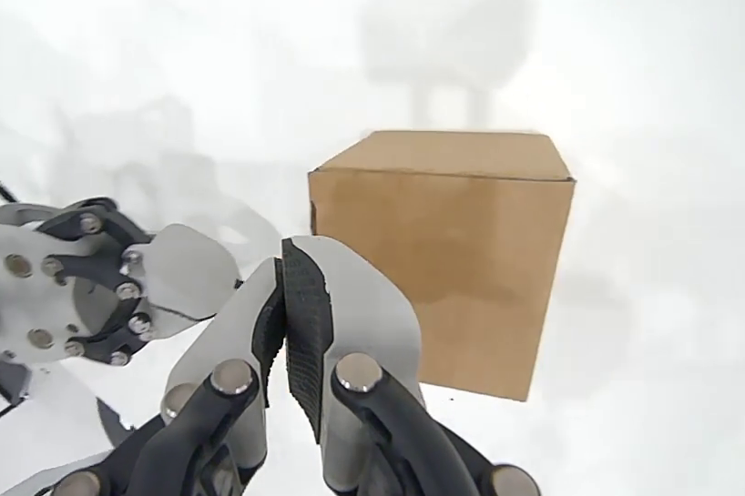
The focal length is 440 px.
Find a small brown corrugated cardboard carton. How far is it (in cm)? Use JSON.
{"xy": [461, 215], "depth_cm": 13.0}
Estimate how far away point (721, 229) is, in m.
0.171
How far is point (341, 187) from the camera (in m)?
0.139
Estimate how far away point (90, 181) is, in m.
0.301
